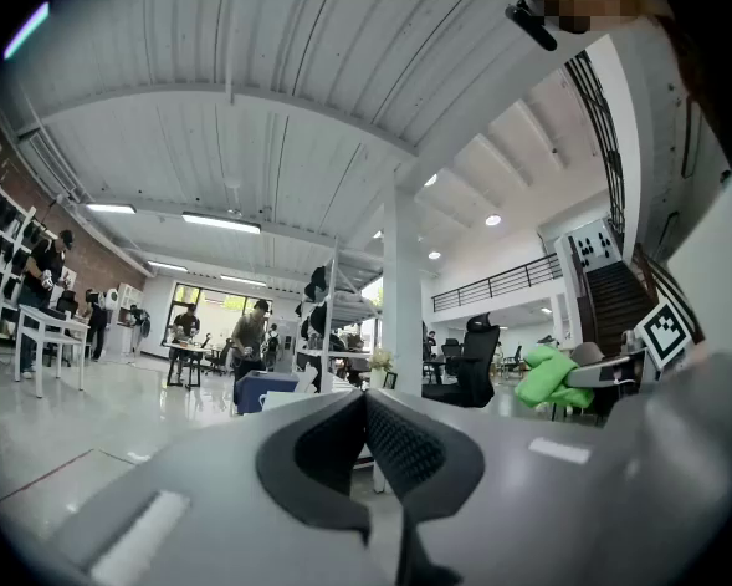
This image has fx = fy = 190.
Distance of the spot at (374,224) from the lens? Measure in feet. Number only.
8.0
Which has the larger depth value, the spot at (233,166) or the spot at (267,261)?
spot at (267,261)
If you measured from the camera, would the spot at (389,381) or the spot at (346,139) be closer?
spot at (389,381)
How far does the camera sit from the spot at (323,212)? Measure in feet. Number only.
8.4
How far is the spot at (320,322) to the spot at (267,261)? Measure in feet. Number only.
11.4
